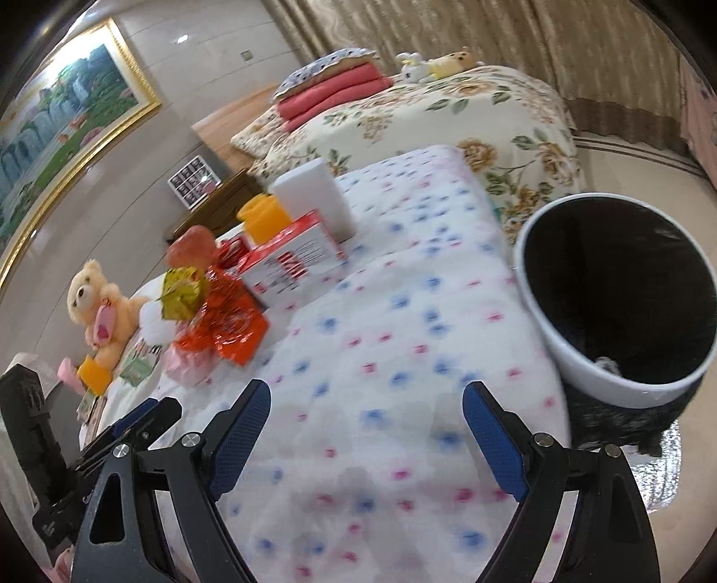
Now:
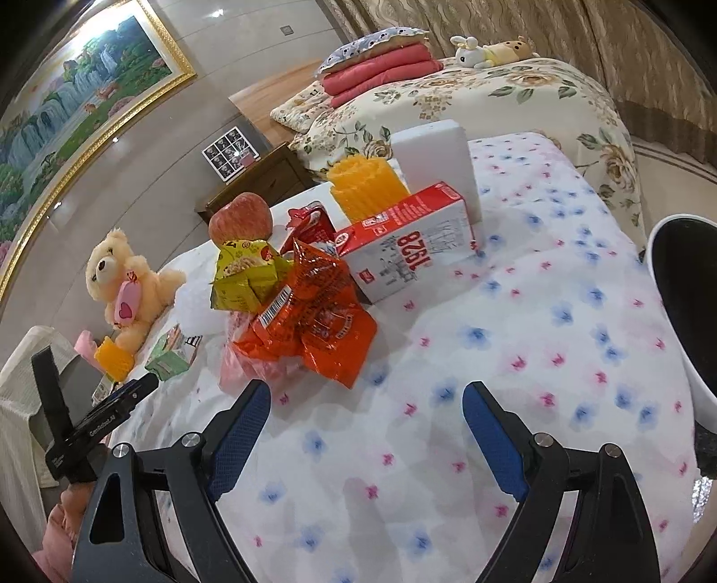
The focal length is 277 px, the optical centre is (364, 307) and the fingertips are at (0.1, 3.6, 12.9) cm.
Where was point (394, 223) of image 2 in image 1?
[273, 247]
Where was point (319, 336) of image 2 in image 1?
[226, 332]
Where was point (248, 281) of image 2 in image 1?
[181, 297]
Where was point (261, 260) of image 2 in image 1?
[191, 281]
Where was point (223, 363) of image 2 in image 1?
[167, 358]
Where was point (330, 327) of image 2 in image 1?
[234, 325]
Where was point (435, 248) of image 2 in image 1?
[309, 262]
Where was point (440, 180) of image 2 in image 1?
[314, 208]
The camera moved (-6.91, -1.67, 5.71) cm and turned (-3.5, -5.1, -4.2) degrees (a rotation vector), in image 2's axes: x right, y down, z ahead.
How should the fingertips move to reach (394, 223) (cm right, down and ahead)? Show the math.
Match in image 1: (273, 247)
Lens distortion: too large to triangulate
Estimated depth ≈ 16.2 cm
Right of the camera ≈ 1.8 cm
Down from the camera ≈ -5.1 cm
Offset = (right, down, depth) - fingertips = (1.8, -5.1, 16.2) - (0.1, 3.6, 12.9) = (1.7, -8.7, 3.3) cm
Would closing now pinch that exact spot? no
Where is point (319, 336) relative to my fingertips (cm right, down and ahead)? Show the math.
Match in image 1: (226, 332)
Lens distortion: too large to triangulate
Estimated depth ≈ 15.5 cm
Right of the camera = (x - centre x) × depth / focal length = (319 - 364) × 15.5 / 277 = -2.5 cm
Down from the camera = (y - centre y) × depth / focal length = (336 - 307) × 15.5 / 277 = 1.6 cm
Offset = (right, down, depth) - fingertips = (-2.5, 1.6, 15.5) - (0.1, 3.6, 12.9) = (-2.6, -2.0, 2.6) cm
Would closing now pinch that exact spot? no
